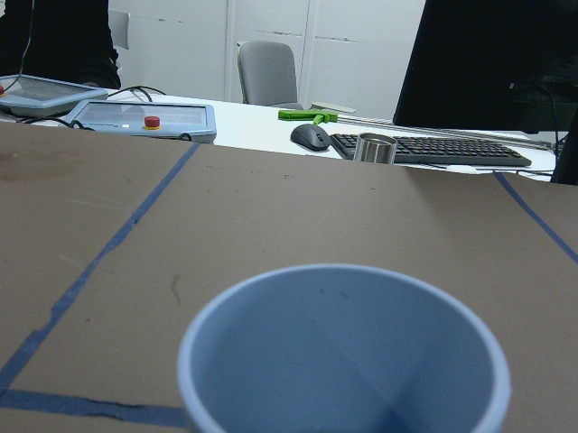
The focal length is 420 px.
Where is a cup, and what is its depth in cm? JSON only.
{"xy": [313, 347], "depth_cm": 15.9}
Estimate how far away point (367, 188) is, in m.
0.48
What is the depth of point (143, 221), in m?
0.36
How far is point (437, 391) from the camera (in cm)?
13.9
